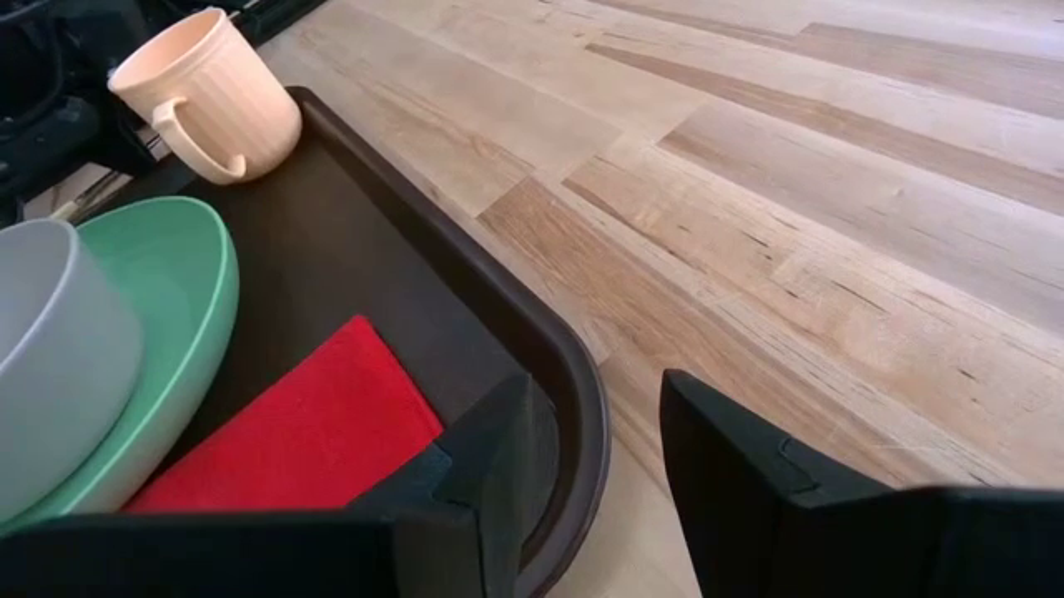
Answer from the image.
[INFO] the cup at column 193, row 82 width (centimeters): 11.7
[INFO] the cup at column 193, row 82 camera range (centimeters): 32.6
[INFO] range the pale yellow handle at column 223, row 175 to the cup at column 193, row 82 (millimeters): 58
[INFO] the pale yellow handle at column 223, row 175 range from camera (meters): 0.355
